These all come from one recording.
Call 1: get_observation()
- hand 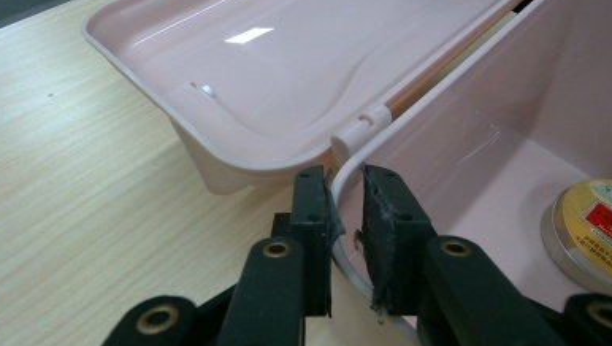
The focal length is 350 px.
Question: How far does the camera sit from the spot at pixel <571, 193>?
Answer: 0.204 meters.

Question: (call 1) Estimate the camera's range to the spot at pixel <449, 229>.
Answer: 0.220 meters.

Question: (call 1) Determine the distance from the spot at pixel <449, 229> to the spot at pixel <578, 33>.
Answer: 0.139 meters.

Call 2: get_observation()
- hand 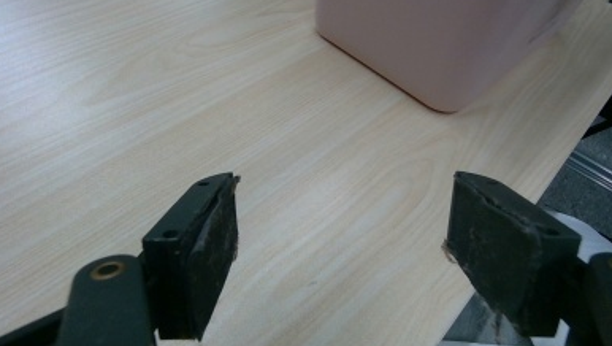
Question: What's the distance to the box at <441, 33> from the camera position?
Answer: 0.208 meters.

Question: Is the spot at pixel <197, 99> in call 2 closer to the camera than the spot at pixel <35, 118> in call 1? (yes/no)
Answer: Yes.

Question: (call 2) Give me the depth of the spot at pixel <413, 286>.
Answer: 0.167 meters.

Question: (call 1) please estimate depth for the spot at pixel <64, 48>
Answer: 0.317 meters.

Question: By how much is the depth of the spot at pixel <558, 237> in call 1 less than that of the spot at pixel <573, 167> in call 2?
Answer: 0.838 meters.

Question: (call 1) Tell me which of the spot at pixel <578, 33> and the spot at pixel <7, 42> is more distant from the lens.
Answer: The spot at pixel <7, 42>.

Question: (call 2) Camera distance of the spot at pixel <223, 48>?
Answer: 0.272 meters.

